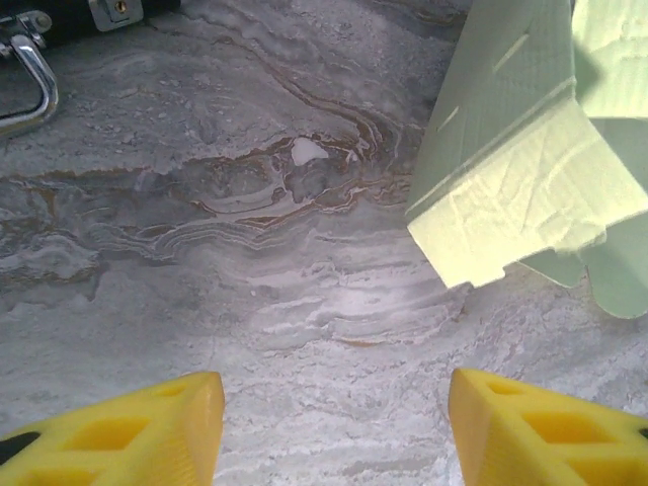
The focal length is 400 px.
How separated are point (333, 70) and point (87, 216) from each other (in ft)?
0.561

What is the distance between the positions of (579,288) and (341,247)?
0.155 metres

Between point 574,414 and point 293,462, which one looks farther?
point 293,462

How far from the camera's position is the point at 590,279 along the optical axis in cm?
24.5

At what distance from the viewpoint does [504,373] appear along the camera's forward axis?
0.215 metres

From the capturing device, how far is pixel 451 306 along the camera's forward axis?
0.221m

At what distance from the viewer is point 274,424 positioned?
180mm

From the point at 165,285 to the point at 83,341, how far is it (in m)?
0.041

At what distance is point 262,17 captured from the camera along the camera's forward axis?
261mm

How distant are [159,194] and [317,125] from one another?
10.0cm

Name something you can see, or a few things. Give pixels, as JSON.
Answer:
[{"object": "paper box", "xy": [522, 176]}]

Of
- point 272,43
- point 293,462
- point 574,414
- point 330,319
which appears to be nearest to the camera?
point 574,414

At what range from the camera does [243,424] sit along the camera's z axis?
17.7 centimetres

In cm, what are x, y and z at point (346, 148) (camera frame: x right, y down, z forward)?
(1.1, -5.8, 24.1)

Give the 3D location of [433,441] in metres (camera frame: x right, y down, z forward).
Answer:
(0.051, 0.097, 0.193)

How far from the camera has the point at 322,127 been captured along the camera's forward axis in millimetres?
242

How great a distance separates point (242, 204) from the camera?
0.213m
